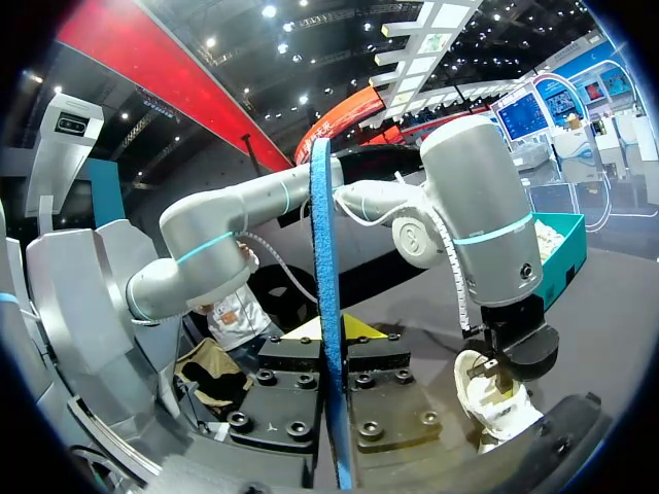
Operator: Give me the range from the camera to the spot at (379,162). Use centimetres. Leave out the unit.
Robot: 254.7
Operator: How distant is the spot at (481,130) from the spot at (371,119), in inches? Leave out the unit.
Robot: 293.8
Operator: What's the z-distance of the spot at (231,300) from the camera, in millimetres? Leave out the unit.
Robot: 1197
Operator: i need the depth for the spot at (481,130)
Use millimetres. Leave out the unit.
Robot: 143
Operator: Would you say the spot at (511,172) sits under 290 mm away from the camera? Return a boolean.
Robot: True
